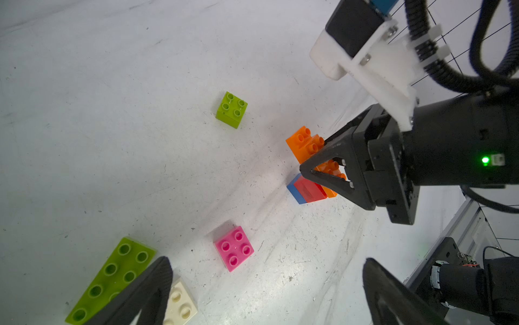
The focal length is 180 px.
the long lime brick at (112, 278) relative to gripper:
Left: 5in, down: 2in, forward: 1in.
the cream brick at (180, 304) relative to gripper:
Left: 3in, down: 3in, forward: 1in.
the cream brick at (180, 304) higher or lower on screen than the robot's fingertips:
Lower.
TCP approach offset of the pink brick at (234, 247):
3in.
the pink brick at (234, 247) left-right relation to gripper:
Left.
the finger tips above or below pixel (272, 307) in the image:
Above.
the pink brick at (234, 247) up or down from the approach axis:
Down.
